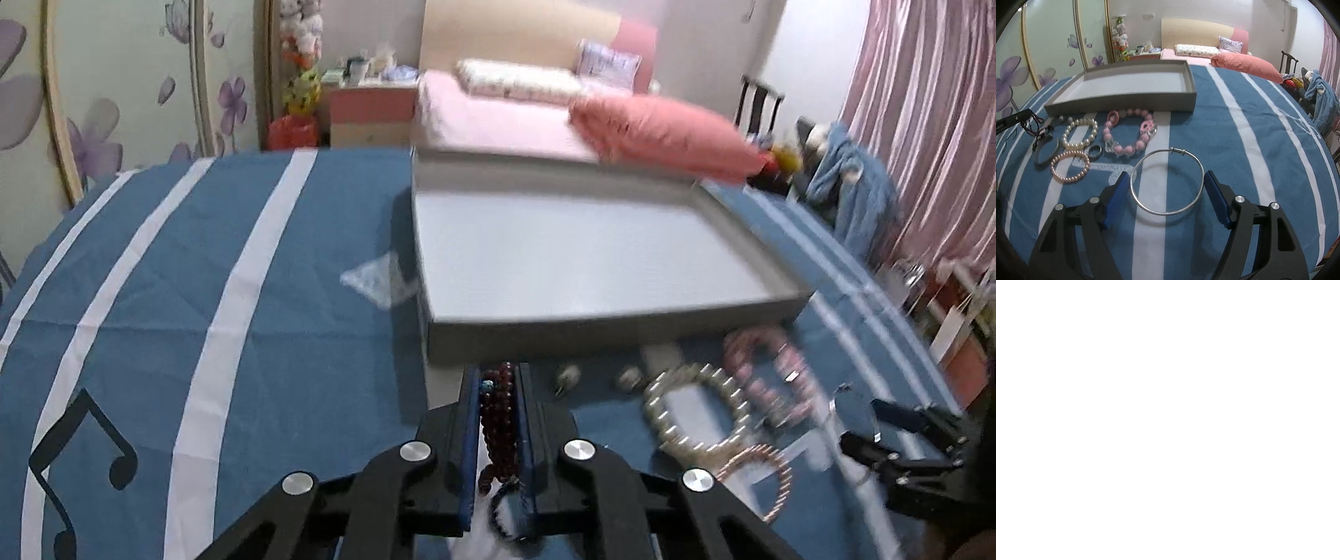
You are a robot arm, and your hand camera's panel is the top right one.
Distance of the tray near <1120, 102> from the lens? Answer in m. about 0.190 meters
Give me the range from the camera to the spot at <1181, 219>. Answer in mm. about 104 millimeters
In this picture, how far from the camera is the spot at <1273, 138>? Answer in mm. about 166 millimeters
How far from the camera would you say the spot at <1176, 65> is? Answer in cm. about 31.8 centimeters
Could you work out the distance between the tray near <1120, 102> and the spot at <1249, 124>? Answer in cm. about 21.1 centimeters
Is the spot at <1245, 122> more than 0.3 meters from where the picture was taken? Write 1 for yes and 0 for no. 0
